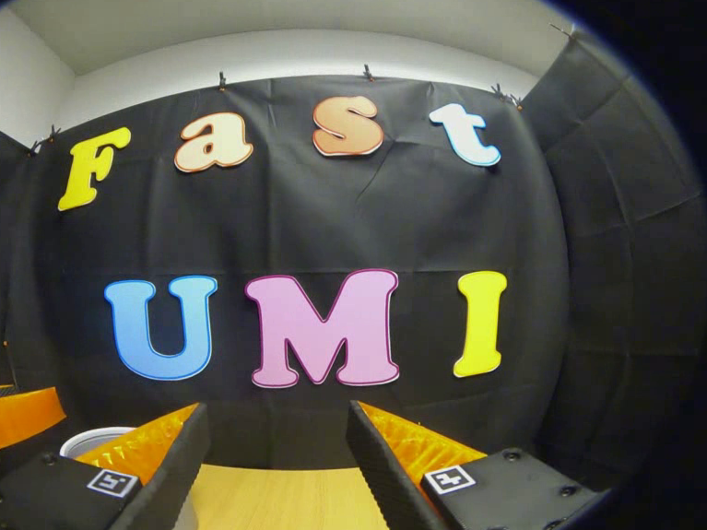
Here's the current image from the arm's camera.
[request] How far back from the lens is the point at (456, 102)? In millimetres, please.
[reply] 604 millimetres
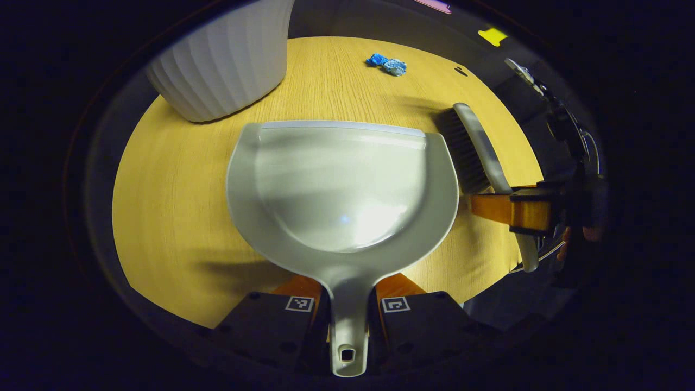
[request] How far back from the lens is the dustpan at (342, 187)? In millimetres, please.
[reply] 138 millimetres
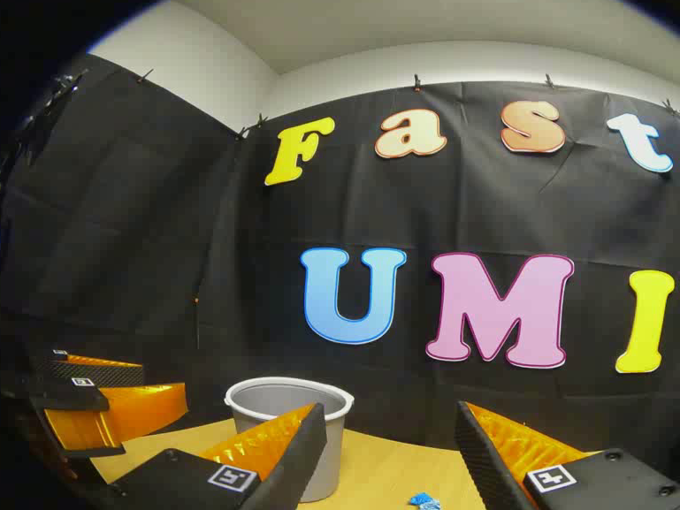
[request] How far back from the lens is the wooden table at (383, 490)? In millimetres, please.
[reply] 364 millimetres
